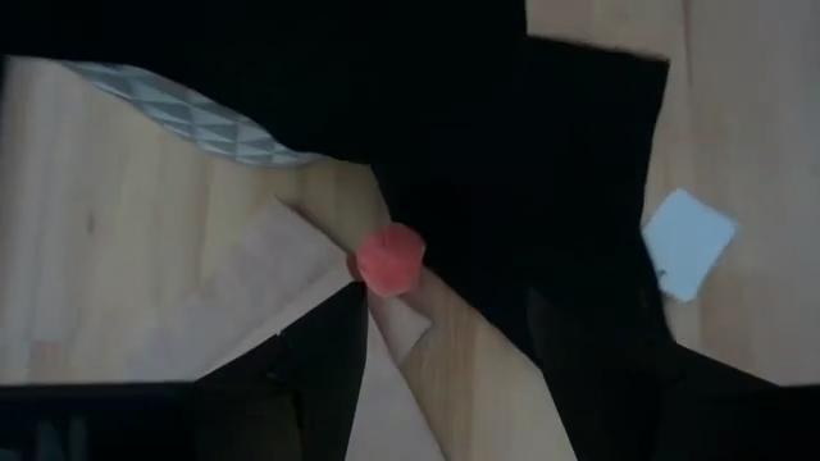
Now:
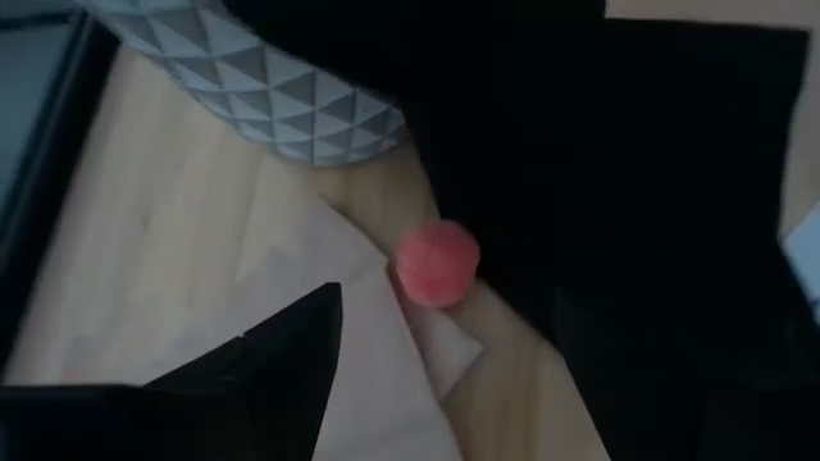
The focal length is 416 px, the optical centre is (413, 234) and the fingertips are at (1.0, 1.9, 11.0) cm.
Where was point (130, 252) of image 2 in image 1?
[79, 253]
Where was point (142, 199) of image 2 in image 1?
[83, 198]
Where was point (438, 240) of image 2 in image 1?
[393, 244]
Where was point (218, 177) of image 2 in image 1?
[166, 177]
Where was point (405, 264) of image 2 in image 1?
[365, 262]
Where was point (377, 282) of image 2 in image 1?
[342, 276]
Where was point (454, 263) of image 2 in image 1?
[406, 261]
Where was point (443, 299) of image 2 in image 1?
[398, 289]
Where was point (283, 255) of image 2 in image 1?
[247, 253]
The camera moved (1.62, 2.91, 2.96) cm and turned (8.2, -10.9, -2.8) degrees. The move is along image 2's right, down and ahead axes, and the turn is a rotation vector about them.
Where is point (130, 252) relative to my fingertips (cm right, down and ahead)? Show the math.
Match in image 1: (79, 253)
Lens distortion: small
Without the rotation = (79, 253) rotated by (-8.2, 10.9, 2.8) degrees = (188, 295)
Disparity in x = 188 − 130 = 58 px
Pixels from centre = 188 − 413 = -225 px
Depth = (focal length × move right − pixels from centre × move ahead) ÷ disparity = (416 × 1.62 − (-225) × 2.96) ÷ 58 = (673.92 − (-666)) ÷ 58 = 1339.92 ÷ 58 = 23.1 cm
Right of the camera ≈ -15.9 cm
Down from the camera ≈ 1.0 cm
Offset = (right, down, depth) − fingertips = (-15.9, 1.0, 23.1) − (1.0, 1.9, 11.0) = (-16.9, -0.9, 12.1) cm
Between the fingers? no
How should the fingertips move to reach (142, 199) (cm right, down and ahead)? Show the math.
Match in image 1: (83, 198)
Lens distortion: small
Without the rotation = (83, 198) rotated by (-8.2, 10.9, 2.8) degrees = (198, 246)
Disparity in x = 198 − 142 = 56 px
Pixels from centre = 198 − 413 = -215 px
Depth = (focal length × move right − pixels from centre × move ahead) ÷ disparity = (416 × 1.62 − (-215) × 2.96) ÷ 56 = (673.92 − (-636.4)) ÷ 56 = 1310.32 ÷ 56 = 23.4 cm
Right of the camera ≈ -15.4 cm
Down from the camera ≈ -2.0 cm
Offset = (right, down, depth) − fingertips = (-15.4, -2.0, 23.4) − (1.0, 1.9, 11.0) = (-16.4, -3.9, 12.4) cm
Between the fingers? no
